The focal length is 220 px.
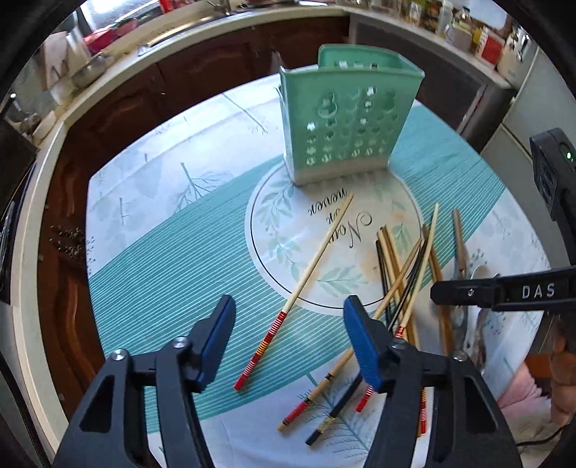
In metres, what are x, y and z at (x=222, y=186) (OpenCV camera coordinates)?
(-0.079, -0.071, 0.259)

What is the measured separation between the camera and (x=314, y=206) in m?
0.238

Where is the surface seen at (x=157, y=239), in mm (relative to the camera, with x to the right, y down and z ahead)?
(-158, -6, 240)

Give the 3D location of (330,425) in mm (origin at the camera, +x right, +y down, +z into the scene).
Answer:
(41, 170, 154)

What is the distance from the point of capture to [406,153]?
26.2 cm

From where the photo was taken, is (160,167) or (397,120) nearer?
(397,120)

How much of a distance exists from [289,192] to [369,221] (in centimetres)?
9.4

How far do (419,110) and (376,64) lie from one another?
0.719 feet

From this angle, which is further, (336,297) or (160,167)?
(160,167)

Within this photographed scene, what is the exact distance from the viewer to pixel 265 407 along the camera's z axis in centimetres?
16.6

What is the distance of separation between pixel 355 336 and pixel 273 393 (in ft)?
0.416

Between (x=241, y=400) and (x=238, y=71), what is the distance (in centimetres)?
85.5

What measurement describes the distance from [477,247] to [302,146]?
0.807 ft

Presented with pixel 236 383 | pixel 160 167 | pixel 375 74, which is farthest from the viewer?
pixel 160 167

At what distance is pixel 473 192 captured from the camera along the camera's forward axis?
0.764ft

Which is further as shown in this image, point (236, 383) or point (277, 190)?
point (277, 190)

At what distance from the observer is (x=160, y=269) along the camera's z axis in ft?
0.738

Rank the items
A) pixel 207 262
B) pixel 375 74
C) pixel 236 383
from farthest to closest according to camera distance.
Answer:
pixel 207 262
pixel 236 383
pixel 375 74

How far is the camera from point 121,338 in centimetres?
19.6

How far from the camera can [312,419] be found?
0.158 meters

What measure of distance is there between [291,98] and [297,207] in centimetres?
12.0

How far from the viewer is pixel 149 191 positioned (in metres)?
0.271

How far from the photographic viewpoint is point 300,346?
187 mm
